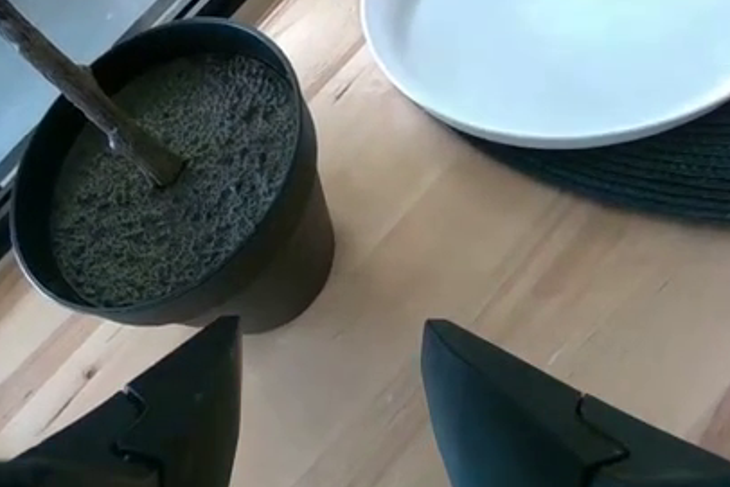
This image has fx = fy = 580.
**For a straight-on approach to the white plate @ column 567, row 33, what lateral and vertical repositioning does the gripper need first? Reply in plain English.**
Translate 0.118 m to the right and 0.058 m up.

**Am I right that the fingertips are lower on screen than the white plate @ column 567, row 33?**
Yes.

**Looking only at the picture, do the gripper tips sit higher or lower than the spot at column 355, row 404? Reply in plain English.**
In the picture, the gripper tips appear higher than the spot at column 355, row 404.

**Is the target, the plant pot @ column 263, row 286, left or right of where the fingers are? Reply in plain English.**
Left!

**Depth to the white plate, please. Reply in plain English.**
The camera is 0.269 m from the white plate.

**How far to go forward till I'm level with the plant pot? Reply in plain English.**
0.095 m forward.

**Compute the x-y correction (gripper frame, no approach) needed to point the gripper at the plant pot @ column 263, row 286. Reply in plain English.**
To center the plant pot @ column 263, row 286 on the tool axis, the gripper moves 0.020 m to the left and 0.029 m down.

